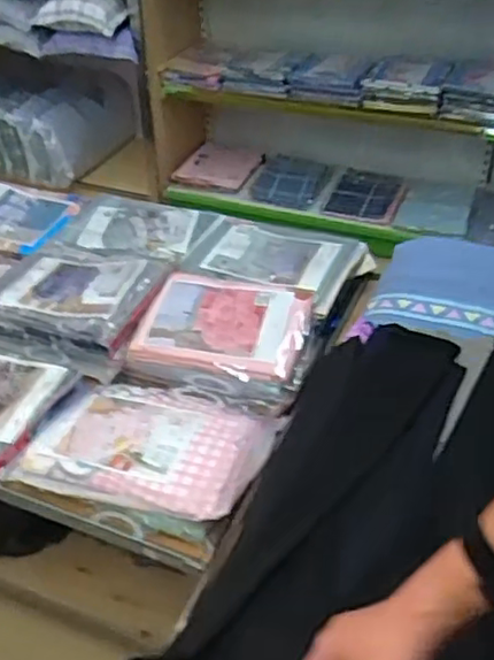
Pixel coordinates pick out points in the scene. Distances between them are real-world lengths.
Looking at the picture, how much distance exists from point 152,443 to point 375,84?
5.571 ft

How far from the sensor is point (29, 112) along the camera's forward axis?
273.4 cm

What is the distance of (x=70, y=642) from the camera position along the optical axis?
164.3cm

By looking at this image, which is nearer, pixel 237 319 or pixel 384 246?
pixel 237 319

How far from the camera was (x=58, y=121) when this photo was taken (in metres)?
2.775

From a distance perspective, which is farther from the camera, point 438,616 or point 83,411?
point 83,411

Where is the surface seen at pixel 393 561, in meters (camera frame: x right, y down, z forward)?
(0.193, 0.306, 0.969)

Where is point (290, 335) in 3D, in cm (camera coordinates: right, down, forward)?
(8.3, 1.0, 141.7)

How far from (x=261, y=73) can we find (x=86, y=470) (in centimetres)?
175.6

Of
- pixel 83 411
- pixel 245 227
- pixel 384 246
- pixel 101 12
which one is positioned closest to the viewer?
pixel 83 411

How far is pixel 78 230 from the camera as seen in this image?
174.8 centimetres

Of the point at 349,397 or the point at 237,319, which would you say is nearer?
the point at 349,397

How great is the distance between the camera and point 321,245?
5.505 ft

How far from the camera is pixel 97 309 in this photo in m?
1.472

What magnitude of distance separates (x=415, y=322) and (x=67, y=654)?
1066 millimetres

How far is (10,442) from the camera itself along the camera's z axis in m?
1.291

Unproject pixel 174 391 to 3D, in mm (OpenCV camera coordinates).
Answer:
(-144, 121, 1429)

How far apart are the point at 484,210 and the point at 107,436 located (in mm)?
1902

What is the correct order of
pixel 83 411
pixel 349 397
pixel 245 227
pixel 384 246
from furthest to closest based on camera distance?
pixel 384 246
pixel 245 227
pixel 83 411
pixel 349 397

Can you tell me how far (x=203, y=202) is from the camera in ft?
9.143

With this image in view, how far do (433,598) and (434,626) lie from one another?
0.060ft

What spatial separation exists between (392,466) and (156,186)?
6.599ft

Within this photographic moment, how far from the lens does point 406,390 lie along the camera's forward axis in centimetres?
114.6
